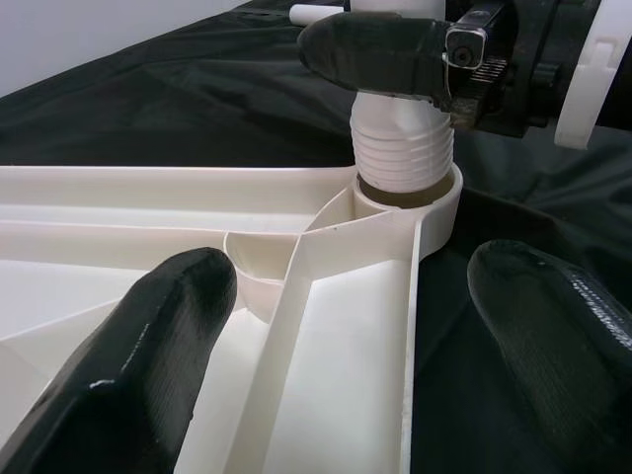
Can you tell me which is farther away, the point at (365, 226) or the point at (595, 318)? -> point at (365, 226)
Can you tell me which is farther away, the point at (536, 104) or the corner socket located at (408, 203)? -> corner socket located at (408, 203)
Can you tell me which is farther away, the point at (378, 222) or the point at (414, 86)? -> point at (378, 222)
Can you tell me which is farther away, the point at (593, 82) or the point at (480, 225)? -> point at (480, 225)
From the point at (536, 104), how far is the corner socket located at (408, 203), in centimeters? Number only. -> 8.1
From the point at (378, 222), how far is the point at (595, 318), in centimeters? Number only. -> 13.9
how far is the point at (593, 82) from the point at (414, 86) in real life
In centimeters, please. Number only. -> 5.3
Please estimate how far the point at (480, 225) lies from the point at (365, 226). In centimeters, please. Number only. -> 8.2
